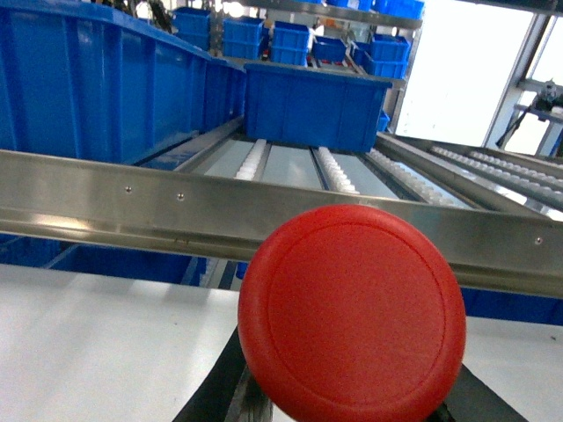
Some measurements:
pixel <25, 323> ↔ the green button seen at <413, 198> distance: No green button in this image
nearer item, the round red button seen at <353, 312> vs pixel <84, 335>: The round red button seen at <353, 312>
